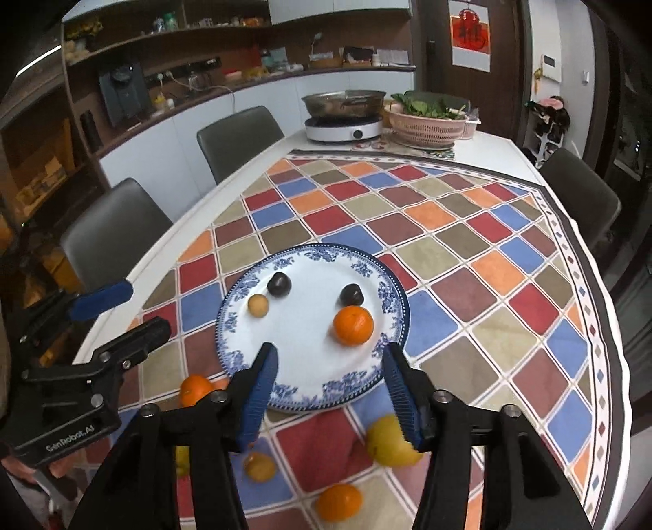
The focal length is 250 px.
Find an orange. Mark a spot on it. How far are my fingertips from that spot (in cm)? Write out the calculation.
Where the fingertips would meet: pixel (331, 350), depth ≈ 12.9 cm
Orange: pixel (351, 323), depth ≈ 23.2 cm
Ahead = object depth − fingertip depth = 23.2 − 12.9 = 10.3 cm
Right of the fingertips ≈ 1.9 cm
Down from the fingertips ≈ 0.3 cm
Straight-line distance = √(ahead² + right² + down²) = √(10.3² + 1.9² + 0.3²) = 10.5 cm
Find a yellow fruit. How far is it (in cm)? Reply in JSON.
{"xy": [388, 448], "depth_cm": 14.7}
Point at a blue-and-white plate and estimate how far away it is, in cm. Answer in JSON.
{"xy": [320, 372], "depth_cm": 23.2}
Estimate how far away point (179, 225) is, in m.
0.469
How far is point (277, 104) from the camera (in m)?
1.367
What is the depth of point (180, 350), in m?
0.266
